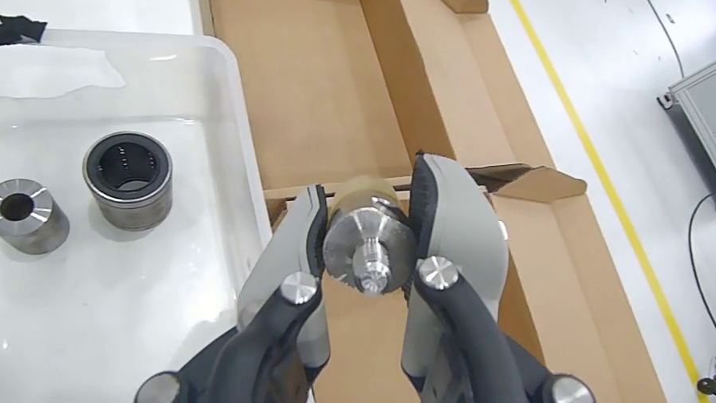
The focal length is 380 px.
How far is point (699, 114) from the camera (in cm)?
241.5
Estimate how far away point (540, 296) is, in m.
0.392
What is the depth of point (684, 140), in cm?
253.3
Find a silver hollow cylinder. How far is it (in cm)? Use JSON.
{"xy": [16, 210], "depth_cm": 23.8}
